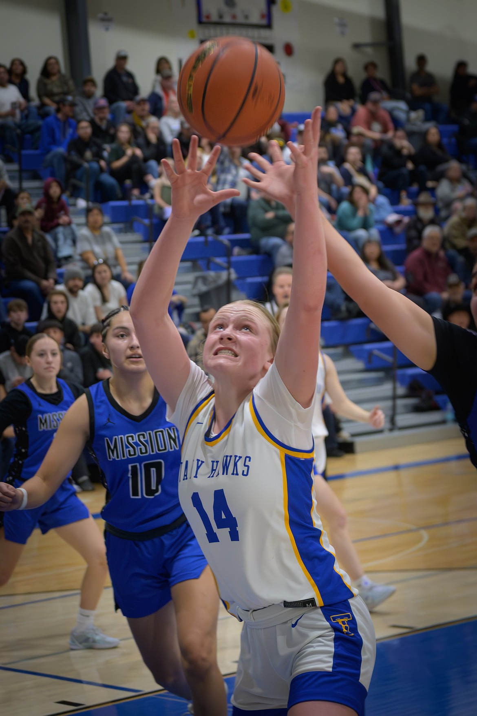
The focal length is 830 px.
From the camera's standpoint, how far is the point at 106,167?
12.7 meters

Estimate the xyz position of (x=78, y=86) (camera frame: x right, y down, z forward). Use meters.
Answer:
(-2.88, -4.89, 14.89)

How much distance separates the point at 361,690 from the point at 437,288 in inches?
420

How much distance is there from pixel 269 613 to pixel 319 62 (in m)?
17.3

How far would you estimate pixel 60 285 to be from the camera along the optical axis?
10.2m

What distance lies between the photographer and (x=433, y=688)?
3818mm

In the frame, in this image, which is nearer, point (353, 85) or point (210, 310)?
point (210, 310)

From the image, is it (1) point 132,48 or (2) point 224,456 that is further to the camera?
(1) point 132,48

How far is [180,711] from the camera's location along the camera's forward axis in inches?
150

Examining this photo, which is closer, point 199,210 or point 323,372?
point 199,210

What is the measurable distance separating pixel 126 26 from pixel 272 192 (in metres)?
14.8

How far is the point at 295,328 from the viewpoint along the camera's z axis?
2289mm

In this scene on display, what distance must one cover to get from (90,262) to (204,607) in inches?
321

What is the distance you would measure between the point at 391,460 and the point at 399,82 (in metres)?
11.9

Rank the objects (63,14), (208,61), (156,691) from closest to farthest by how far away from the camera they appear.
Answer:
(208,61), (156,691), (63,14)

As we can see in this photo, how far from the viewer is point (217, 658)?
14.4 feet

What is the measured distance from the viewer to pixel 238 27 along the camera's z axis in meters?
17.0

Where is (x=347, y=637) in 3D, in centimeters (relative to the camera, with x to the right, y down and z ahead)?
(30, 77, 228)

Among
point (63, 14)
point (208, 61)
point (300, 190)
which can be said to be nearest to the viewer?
point (300, 190)

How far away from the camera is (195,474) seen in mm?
2445

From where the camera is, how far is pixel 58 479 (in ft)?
11.5

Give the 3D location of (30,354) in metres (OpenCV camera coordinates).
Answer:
(-1.29, -0.02, 5.15)

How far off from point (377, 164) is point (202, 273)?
6243 mm
